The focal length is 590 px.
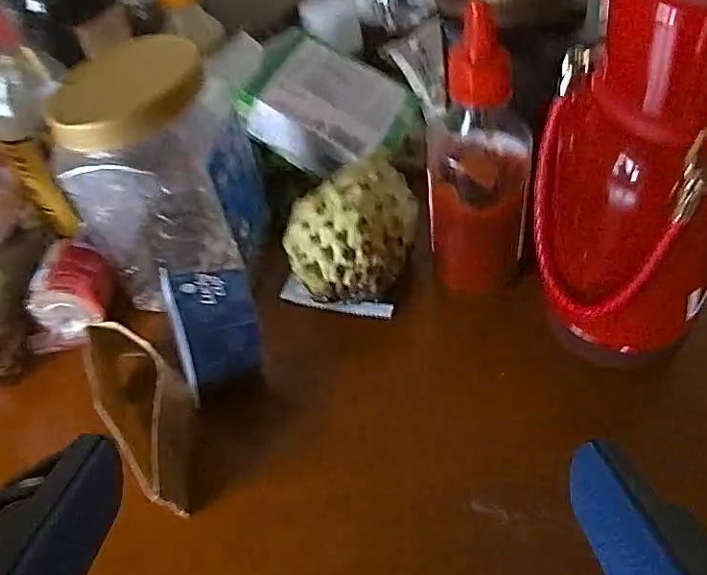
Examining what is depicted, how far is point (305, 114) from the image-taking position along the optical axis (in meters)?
0.40

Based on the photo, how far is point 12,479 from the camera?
303 mm

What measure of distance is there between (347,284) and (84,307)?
170mm

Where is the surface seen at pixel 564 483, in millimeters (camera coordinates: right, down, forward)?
(110, 102, 281)

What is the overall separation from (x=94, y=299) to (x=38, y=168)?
10.6cm

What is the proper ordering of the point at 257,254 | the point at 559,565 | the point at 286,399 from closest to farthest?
the point at 559,565 → the point at 286,399 → the point at 257,254

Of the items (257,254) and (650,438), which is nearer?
(650,438)

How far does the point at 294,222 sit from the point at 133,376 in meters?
0.14

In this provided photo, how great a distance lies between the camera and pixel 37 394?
0.36 meters

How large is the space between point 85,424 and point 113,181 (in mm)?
159

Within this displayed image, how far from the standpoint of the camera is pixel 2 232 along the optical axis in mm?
355

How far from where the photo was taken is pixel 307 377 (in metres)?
0.35

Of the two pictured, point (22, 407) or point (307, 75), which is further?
point (307, 75)

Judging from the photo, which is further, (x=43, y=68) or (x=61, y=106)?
(x=43, y=68)

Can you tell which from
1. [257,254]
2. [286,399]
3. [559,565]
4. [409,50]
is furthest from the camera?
[409,50]

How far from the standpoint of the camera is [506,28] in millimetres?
312

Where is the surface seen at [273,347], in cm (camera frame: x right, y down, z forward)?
(-5.0, 3.8, 36.4)

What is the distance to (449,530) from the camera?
27.6cm

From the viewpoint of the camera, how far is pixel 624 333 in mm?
284

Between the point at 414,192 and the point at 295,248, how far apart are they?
4.08 inches

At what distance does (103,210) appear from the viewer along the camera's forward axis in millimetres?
313

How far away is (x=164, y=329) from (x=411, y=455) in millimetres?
184

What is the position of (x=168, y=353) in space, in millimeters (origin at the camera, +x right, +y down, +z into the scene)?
(-118, 42, 361)
